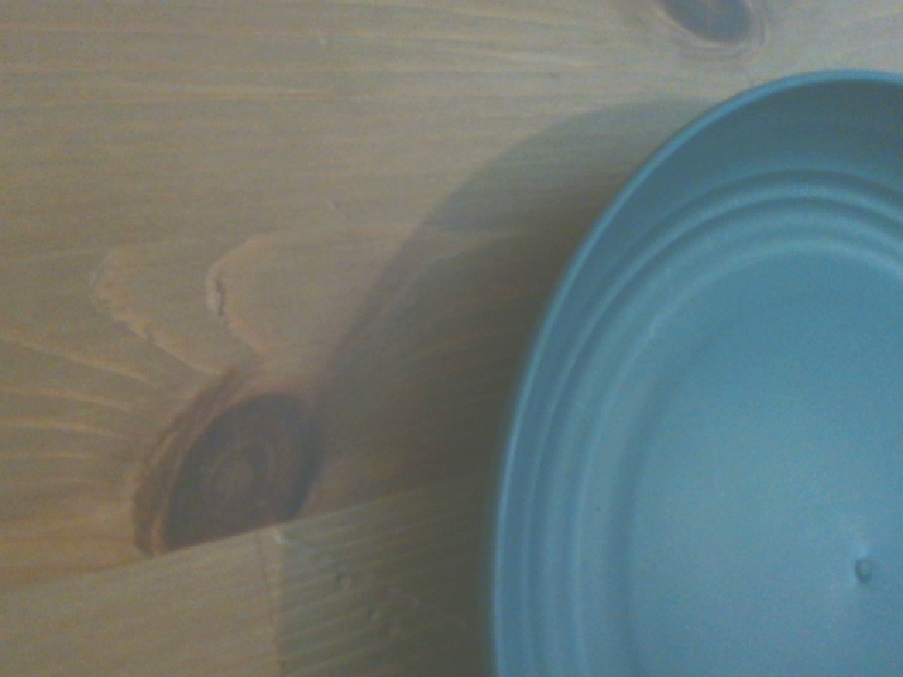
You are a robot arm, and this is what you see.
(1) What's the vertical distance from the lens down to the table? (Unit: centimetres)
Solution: Roughly 14 centimetres.
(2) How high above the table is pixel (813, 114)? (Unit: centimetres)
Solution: Roughly 2 centimetres.
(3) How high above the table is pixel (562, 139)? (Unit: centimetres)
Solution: Roughly 0 centimetres.
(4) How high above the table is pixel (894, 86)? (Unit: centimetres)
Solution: Roughly 3 centimetres.
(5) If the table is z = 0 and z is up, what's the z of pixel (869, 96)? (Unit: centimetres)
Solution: Roughly 3 centimetres.
